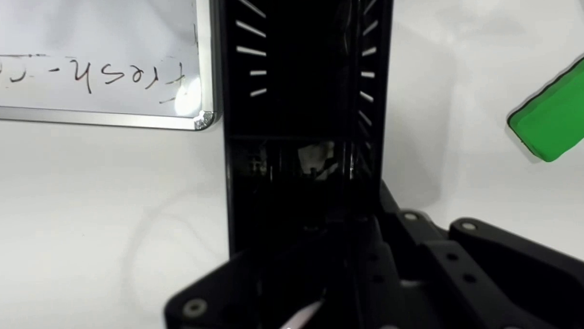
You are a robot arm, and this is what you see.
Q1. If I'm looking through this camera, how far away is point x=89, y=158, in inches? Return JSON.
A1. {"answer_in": 14.4}

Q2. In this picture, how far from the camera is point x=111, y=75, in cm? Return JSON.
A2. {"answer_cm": 32.9}

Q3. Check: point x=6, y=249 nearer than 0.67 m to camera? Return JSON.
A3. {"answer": true}

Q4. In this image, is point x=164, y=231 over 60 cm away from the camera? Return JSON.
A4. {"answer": false}

